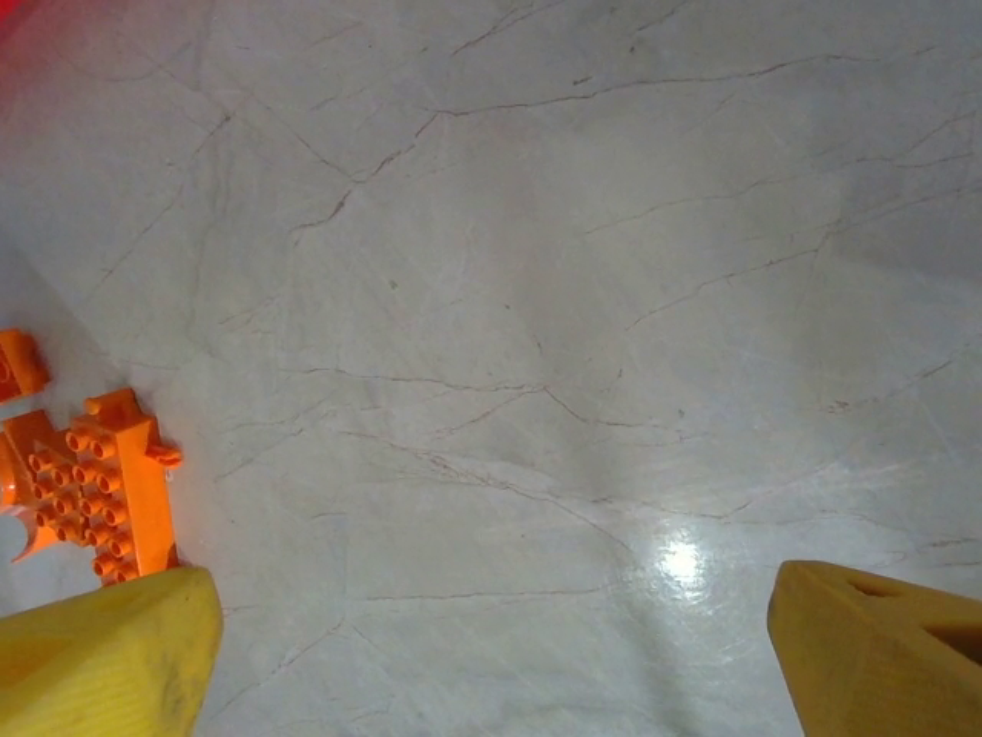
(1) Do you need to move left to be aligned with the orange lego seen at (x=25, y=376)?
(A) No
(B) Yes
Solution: (B)
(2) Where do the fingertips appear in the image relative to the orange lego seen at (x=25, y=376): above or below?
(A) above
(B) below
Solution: (B)
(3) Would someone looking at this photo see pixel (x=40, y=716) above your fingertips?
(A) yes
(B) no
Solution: (B)
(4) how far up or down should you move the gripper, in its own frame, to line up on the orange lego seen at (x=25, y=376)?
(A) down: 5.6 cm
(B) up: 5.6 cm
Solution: (A)
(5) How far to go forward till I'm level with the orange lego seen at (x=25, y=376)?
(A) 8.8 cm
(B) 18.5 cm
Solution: (B)
